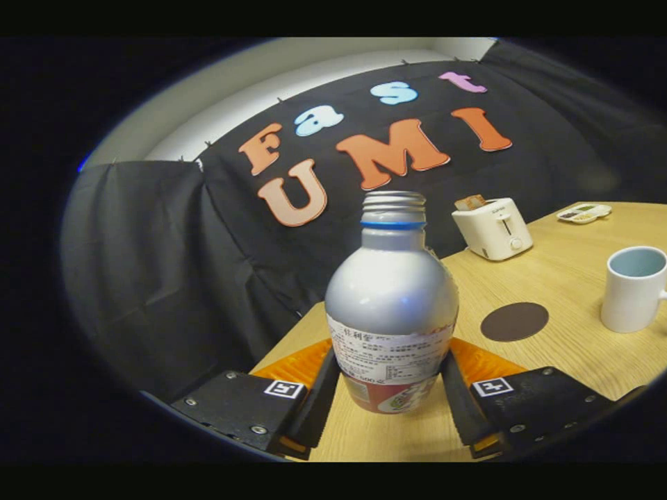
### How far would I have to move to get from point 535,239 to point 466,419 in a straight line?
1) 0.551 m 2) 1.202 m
1

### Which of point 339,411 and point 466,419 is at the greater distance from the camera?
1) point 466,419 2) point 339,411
2

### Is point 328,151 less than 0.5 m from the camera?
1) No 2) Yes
1

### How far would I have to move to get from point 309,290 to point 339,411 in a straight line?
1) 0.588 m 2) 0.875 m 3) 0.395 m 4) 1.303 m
2

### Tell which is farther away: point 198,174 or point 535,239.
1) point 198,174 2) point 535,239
1

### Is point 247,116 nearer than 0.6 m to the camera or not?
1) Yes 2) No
2

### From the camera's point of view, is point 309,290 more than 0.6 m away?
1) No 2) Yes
2

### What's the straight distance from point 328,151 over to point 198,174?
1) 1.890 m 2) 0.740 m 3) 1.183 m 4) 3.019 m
2

